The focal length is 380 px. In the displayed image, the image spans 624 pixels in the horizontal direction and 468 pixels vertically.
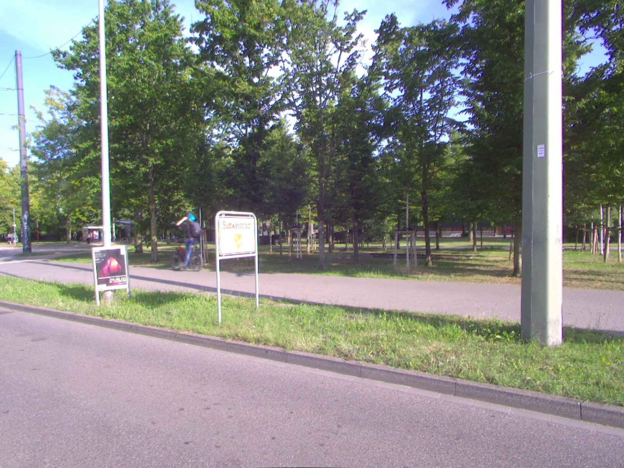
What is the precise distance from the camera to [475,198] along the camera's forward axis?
1082cm

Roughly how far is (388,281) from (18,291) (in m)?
9.55

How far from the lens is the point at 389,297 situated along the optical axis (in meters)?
7.76

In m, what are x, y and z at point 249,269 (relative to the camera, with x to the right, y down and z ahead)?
(-2.26, 1.22, 13.56)

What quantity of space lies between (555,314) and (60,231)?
290ft

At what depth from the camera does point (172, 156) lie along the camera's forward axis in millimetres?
17357

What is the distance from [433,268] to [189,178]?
10153mm

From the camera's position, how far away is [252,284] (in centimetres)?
1006

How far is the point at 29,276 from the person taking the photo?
12.7m

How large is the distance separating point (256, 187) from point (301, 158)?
2.75m

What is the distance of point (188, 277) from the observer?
37.5 ft

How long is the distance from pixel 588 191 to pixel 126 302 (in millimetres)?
10382

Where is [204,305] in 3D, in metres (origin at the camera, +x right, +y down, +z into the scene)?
(-2.06, 1.32, 7.23)

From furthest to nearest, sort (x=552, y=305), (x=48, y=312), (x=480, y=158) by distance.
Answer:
(x=480, y=158), (x=48, y=312), (x=552, y=305)

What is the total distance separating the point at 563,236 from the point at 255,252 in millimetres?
4532

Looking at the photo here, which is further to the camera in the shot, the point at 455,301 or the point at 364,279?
the point at 364,279

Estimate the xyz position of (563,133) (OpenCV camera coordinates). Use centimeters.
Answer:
(299, -115, 469)

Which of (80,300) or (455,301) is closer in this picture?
(455,301)

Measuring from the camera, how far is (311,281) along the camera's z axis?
10125 millimetres

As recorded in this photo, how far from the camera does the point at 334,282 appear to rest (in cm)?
985

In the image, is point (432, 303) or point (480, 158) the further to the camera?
point (480, 158)

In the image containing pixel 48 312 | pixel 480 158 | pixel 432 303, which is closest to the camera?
pixel 432 303

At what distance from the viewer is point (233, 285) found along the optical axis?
982 cm
